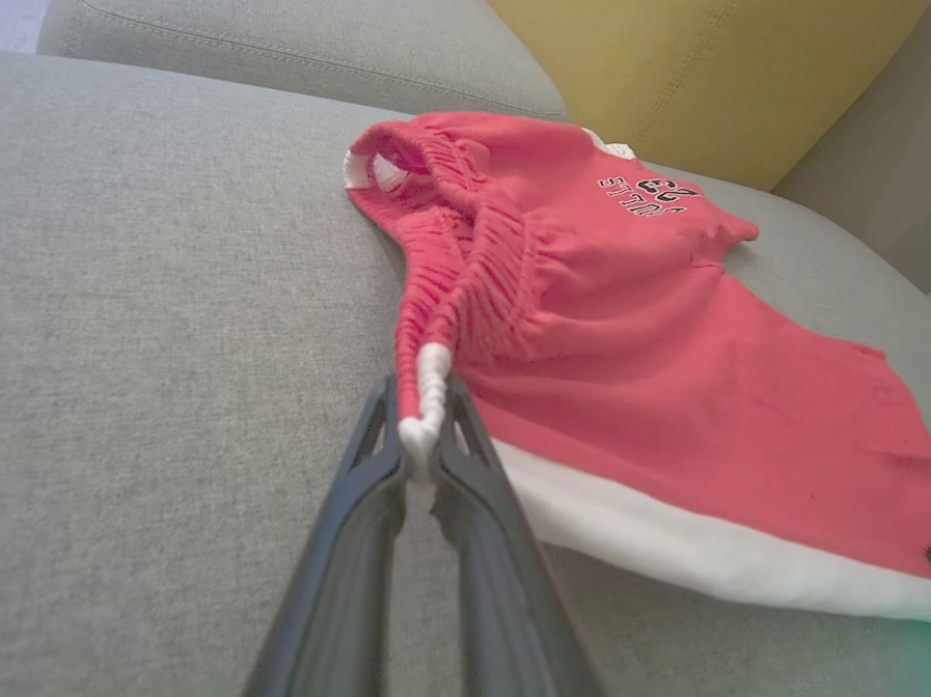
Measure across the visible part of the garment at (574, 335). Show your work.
Actual span ≈ 29.2 cm
Edge pixels: (357, 205), (927, 547)
Span in the image = √((927 - 357)² + (547 - 205)²) = 665 px
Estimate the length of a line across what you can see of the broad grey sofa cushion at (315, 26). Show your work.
Actual span ≈ 54.5 cm
Edge pixels: (48, 14), (513, 35)
Span in the image = √((513 - 48)² + (35 - 14)²) = 465 px
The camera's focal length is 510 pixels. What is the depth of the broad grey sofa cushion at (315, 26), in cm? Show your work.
Depth = focal length · actual span / span in the image = 510 · 54.5 / 465 = 59.8 cm
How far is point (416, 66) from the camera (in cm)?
56.6
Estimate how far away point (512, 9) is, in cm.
74.3
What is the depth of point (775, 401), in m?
0.230
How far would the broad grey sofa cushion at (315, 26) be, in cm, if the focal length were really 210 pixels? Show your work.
Depth = focal length · actual span / span in the image = 210 · 54.5 / 465 = 24.6 cm
